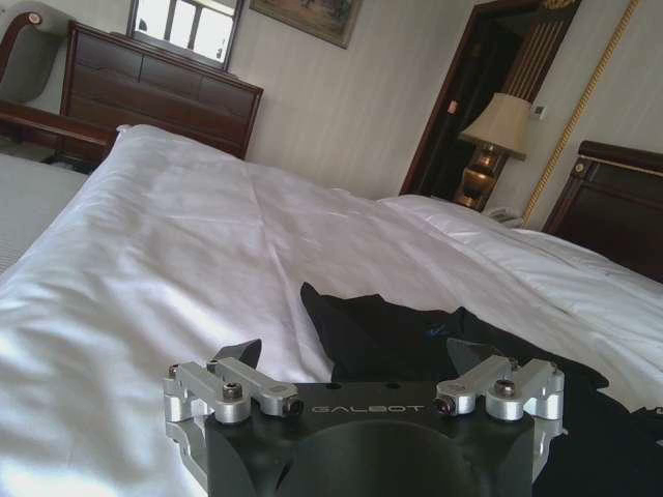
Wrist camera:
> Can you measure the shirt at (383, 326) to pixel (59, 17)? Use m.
2.670 metres
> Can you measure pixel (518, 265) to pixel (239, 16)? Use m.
2.747 metres
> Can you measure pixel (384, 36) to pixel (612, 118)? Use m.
1.909 metres
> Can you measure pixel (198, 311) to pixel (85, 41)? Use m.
2.650 metres
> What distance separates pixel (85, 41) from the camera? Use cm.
235.7 centimetres
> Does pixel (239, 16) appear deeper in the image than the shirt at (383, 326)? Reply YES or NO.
YES
